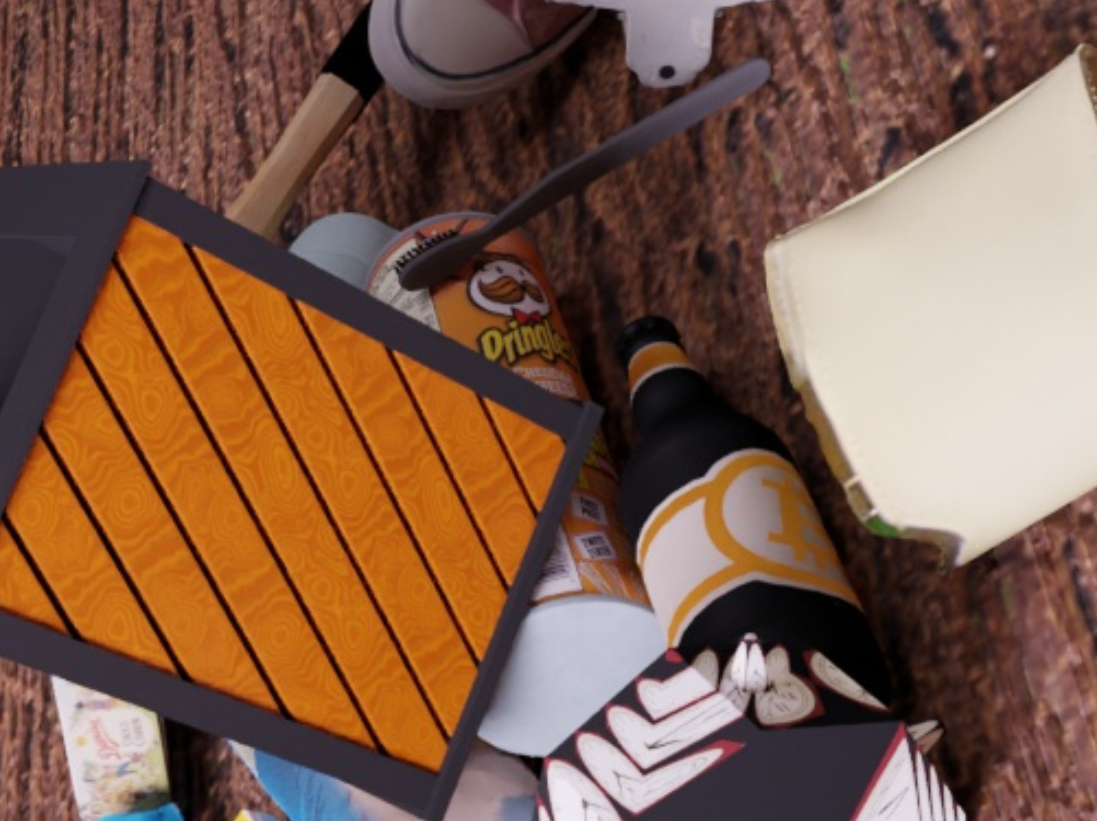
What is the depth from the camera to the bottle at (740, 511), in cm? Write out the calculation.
Edge pixels: (633, 323), (885, 705)
Real span across the view ≈ 14.8 cm
Apparent span = √((885 - 633)² + (705 - 323)²) = 458 px
Focal length ≈ 2010 px
Distance from the camera = focal length × real span / apparent span = 2010 × 14.8 / 458 = 65.0 cm
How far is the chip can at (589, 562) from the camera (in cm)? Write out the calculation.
Edge pixels: (445, 213), (576, 730)
Real span across the view ≈ 19.5 cm
Apparent span = √((576 - 445)² + (730 - 213)²) = 533 px
Distance from the camera = focal length × real span / apparent span = 2010 × 19.5 / 533 = 73.5 cm
